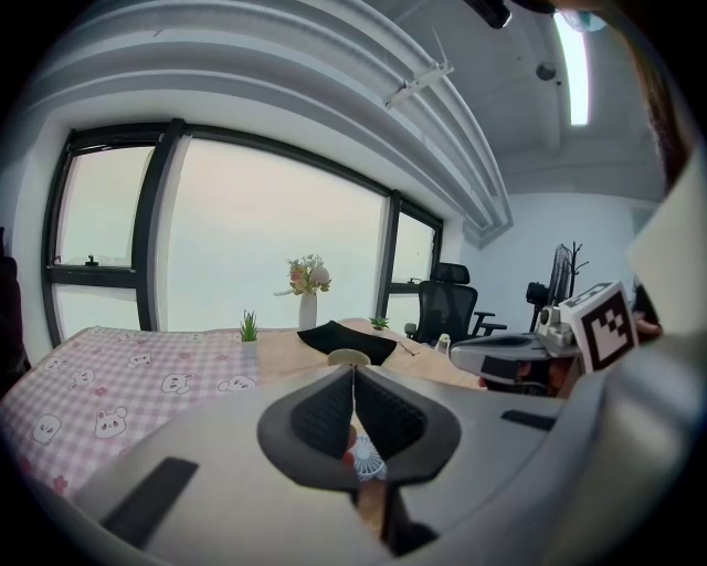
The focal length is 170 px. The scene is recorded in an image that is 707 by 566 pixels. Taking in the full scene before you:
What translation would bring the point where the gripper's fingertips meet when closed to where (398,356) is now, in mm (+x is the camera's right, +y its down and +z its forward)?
(156, 220, 471)

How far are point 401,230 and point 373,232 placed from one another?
1.121ft

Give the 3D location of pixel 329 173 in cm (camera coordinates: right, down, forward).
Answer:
(-17.8, -81.0, 108.5)

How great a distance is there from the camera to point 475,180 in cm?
121.4

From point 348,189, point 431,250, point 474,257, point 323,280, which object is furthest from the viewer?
point 474,257

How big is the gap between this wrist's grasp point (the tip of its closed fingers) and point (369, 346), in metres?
0.546

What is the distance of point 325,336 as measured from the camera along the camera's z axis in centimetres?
66.1

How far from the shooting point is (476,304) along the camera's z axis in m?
2.354

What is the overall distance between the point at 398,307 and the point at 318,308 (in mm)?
841

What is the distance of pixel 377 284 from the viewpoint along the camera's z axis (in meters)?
1.491

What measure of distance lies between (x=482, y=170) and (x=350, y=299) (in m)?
1.646

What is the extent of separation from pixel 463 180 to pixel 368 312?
156.9cm

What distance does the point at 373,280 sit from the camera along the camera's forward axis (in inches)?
58.85

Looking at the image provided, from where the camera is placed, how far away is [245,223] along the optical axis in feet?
2.825

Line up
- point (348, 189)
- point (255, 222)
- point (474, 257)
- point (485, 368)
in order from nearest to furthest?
point (485, 368) → point (255, 222) → point (348, 189) → point (474, 257)

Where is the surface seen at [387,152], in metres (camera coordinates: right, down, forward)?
(0.222, -0.885, 0.941)

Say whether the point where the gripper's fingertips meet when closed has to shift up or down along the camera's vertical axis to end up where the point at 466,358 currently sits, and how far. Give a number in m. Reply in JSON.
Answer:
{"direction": "down", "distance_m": 0.024}

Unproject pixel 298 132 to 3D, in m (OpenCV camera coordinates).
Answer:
(-0.313, -0.859, 0.727)

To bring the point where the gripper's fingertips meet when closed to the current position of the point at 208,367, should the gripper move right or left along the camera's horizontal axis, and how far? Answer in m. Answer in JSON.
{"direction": "left", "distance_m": 0.408}

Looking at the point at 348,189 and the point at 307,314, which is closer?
the point at 307,314

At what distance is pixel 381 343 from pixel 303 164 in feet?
3.943

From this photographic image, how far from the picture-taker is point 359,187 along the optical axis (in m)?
1.260

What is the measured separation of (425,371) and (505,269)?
2611 millimetres

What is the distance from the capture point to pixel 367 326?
0.852m

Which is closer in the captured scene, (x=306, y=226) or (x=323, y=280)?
(x=323, y=280)

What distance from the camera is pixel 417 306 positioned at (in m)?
1.863

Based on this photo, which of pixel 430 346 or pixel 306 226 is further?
pixel 430 346
